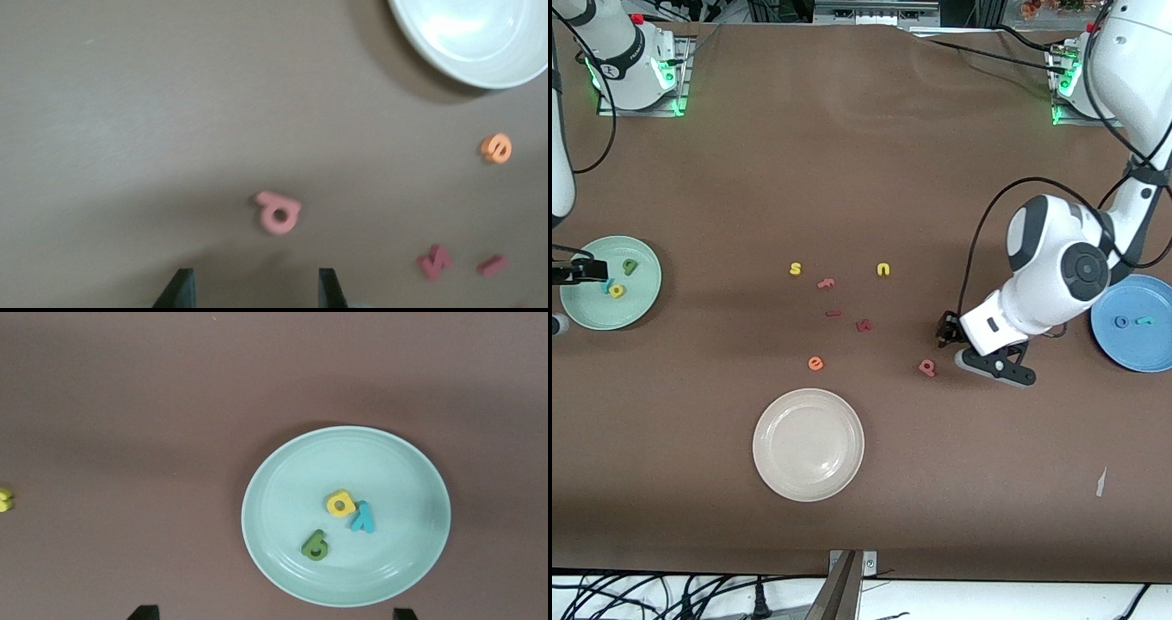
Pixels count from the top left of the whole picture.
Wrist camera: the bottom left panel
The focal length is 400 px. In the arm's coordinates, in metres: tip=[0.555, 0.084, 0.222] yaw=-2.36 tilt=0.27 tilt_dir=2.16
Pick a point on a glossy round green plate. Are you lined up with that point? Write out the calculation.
Glossy round green plate: at (283, 563)
Where the gripper would land: (303, 450)
Gap right in the picture ~ -0.021 m
Gap up in the picture ~ -0.125 m
Picture right, in the arm's axes = (cos(yaw), sin(yaw)) = (cos(-2.36), sin(-2.36)) = (-0.710, -0.704)
Picture up, in the arm's axes = (-sin(yaw), cos(yaw)) = (0.704, -0.710)
Move = gap right * picture right + gap up * picture up = -0.021 * (-0.710, -0.704) + (-0.125) * (0.704, -0.710) = (-0.073, 0.104) m
New position = tip + move = (0.555, 0.084) + (-0.073, 0.104) = (0.482, 0.188) m
Length of the move = sqrt((-0.073)**2 + 0.104**2) = 0.127 m
Lined up (within 0.02 m)? 0.127 >= 0.02, so no
